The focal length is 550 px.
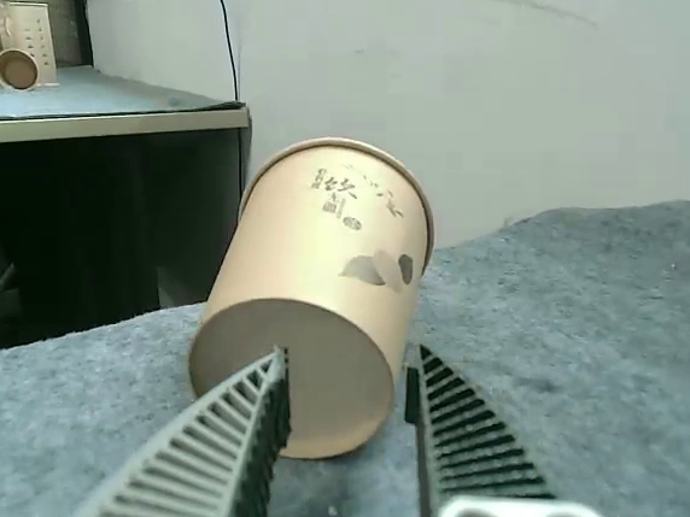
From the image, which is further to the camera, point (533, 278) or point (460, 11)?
point (460, 11)

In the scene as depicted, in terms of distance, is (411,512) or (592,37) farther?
(592,37)

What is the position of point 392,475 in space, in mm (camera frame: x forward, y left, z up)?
(138, -12, -55)

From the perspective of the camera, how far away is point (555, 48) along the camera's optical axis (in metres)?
0.36

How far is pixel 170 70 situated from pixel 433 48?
54.4 cm

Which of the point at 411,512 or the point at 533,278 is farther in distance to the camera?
the point at 533,278

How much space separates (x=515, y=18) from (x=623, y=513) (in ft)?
1.10

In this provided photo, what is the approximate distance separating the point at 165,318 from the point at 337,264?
0.309 feet

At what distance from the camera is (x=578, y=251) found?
0.890 feet

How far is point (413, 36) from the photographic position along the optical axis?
44.9 cm

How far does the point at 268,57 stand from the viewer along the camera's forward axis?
24.44 inches

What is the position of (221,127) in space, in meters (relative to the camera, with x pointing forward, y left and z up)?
(0.682, 0.154, 0.164)

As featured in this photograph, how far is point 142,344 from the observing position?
0.18 metres

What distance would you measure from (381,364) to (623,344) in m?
0.12

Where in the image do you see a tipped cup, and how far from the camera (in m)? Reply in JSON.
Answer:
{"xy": [323, 254], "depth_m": 0.134}

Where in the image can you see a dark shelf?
(82, 206)

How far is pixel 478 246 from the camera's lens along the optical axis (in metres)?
0.28

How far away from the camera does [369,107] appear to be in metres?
0.51

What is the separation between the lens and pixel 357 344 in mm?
125
